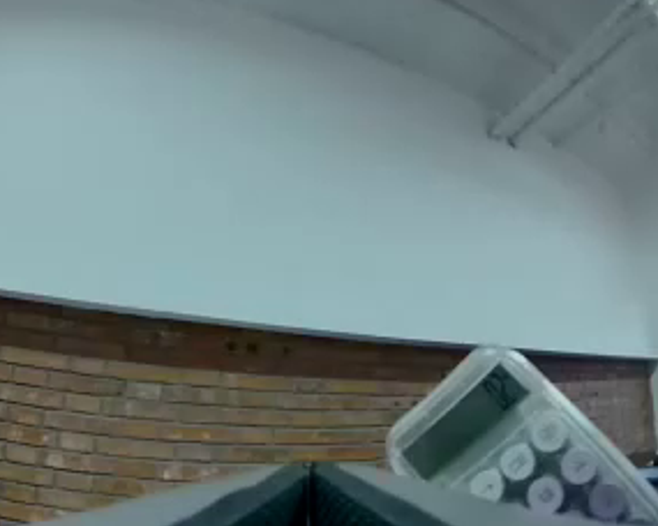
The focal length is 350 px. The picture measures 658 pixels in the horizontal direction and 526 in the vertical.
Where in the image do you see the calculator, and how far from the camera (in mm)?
[520,437], 140 mm

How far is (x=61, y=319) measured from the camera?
34.86 inches

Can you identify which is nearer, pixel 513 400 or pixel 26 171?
pixel 513 400

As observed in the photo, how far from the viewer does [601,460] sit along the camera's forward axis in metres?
0.12

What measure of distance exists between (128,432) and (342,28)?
6.893 feet

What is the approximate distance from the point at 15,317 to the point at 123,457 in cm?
55.2

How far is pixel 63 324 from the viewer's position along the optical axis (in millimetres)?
883

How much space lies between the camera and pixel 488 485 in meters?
0.14

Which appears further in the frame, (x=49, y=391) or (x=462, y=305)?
(x=462, y=305)

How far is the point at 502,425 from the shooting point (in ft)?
0.48

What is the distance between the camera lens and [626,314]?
6.586ft

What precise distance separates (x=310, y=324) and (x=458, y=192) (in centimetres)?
103.9

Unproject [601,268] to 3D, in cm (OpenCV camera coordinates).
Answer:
(183.3, 0.3, 204.5)

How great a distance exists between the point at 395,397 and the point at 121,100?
150.7cm

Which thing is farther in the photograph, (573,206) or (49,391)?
(573,206)

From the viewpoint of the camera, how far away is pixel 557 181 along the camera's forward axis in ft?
7.23

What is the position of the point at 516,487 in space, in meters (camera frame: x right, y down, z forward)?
(0.087, 0.100, 0.130)

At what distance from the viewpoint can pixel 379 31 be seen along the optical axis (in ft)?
5.80
